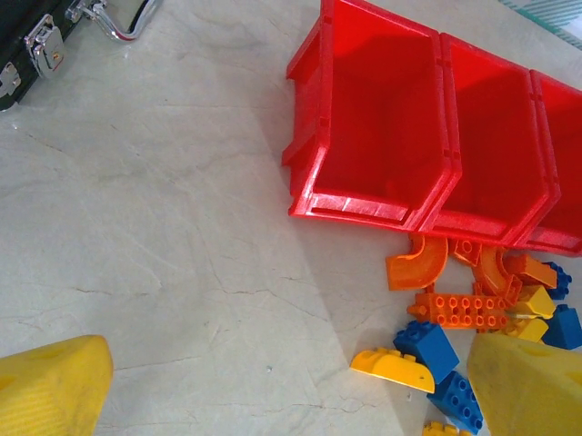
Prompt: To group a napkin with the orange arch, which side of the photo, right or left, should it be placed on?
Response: Right.

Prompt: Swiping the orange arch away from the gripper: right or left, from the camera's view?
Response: Right.

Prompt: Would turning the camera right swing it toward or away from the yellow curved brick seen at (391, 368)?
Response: Toward.

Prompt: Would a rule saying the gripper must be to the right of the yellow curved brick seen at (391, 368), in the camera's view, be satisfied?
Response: No.

